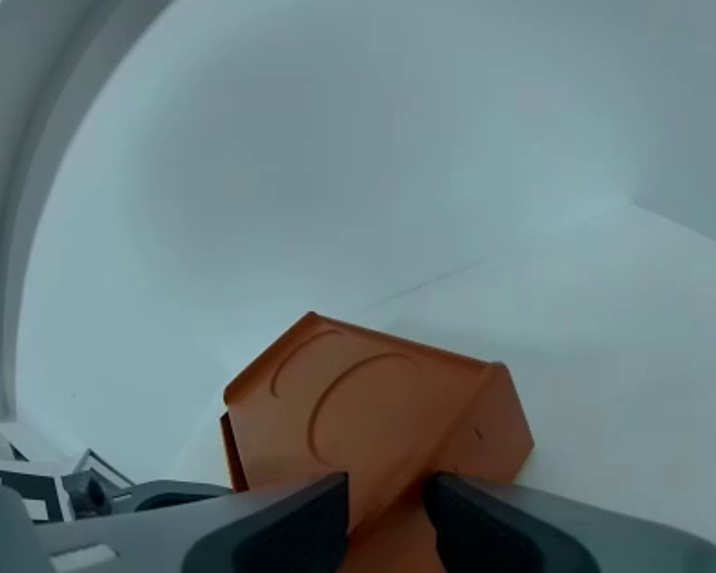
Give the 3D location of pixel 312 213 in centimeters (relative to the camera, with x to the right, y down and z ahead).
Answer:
(-6.5, -10.4, 39.8)

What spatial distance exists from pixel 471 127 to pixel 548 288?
21.6 cm

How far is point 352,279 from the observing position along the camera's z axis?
43.5cm

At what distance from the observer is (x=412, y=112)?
1.041ft

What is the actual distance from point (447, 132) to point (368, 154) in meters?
0.101

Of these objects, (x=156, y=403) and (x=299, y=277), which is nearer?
(x=299, y=277)

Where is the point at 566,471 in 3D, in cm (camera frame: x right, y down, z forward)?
(13.0, 11.2, 11.8)

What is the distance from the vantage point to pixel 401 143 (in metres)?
0.337

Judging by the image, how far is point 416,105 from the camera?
312 mm

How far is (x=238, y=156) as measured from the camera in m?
0.376

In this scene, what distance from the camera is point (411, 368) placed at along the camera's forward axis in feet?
0.449

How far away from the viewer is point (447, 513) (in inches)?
2.86

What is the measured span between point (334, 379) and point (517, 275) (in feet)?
0.899

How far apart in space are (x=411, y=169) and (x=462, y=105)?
0.331ft

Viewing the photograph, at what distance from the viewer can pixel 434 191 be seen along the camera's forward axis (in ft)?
1.165

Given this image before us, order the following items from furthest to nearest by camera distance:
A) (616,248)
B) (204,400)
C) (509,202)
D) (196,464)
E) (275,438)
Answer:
(204,400), (196,464), (509,202), (616,248), (275,438)

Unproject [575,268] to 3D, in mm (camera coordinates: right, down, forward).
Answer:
(248, -31, 265)

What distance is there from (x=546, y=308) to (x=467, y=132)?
23.2cm

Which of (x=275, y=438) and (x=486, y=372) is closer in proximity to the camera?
(x=486, y=372)

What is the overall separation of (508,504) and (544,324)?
227mm

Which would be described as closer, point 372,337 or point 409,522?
point 409,522

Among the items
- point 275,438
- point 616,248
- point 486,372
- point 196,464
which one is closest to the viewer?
point 486,372

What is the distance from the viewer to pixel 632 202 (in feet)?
0.953
